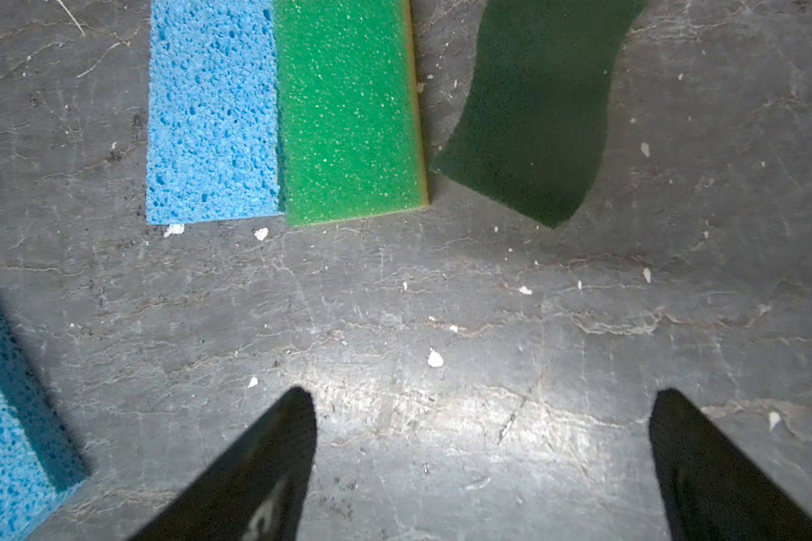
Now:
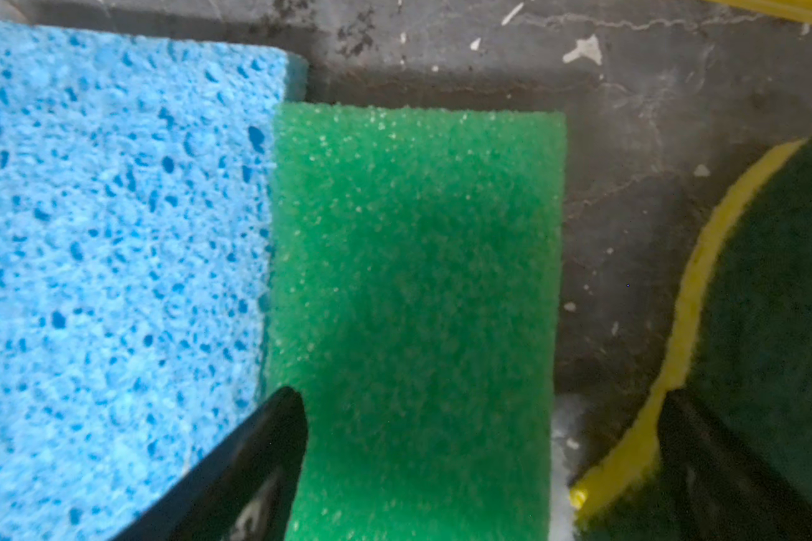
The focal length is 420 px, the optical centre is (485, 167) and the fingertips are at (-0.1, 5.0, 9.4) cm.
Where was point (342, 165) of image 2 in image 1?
[302, 10]
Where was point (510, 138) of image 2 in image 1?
out of view
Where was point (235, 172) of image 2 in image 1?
[259, 31]
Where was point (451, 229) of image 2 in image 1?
[352, 26]
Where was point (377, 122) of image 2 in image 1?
out of view
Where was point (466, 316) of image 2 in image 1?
[364, 63]
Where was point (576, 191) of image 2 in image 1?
[425, 17]
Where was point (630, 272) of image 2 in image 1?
[459, 53]
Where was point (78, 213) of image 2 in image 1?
[197, 63]
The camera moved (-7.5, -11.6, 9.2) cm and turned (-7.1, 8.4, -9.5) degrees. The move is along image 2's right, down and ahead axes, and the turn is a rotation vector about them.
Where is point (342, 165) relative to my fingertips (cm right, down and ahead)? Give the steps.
In image 1: (302, 10)
Lens distortion: small, but non-square pixels can throw off triangulation
Depth by eye ≈ 9.6 cm
Right of the camera = (x - centre x) × depth / focal length = (342 - 485) × 9.6 / 420 = -3.3 cm
Down from the camera = (y - centre y) × depth / focal length = (165 - 167) × 9.6 / 420 = 0.0 cm
From the fingertips = (right, down, depth) - fingertips = (-3.3, 0.0, 9.6) - (-0.1, 5.0, 9.4) = (-3.2, -5.0, 0.2) cm
Would closing now pinch that exact spot? no
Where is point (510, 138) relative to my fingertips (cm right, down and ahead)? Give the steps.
In image 1: out of view, so can't triangulate
Depth by eye ≈ 9.7 cm
Right of the camera = (x - centre x) × depth / focal length = (510 - 485) × 9.7 / 420 = 0.6 cm
Down from the camera = (y - centre y) × depth / focal length = (138 - 167) × 9.7 / 420 = -0.7 cm
From the fingertips = (right, down, depth) - fingertips = (0.6, -0.7, 9.7) - (-0.1, 5.0, 9.4) = (0.7, -5.7, 0.3) cm
Would closing now pinch that exact spot? no
